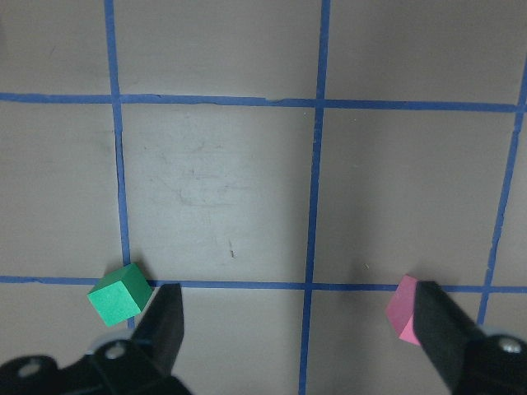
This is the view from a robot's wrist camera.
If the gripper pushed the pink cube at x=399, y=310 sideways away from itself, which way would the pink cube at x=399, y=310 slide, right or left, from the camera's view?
Right
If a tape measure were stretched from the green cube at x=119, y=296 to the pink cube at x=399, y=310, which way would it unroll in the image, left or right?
Right
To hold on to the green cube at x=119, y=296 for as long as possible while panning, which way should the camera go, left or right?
Left
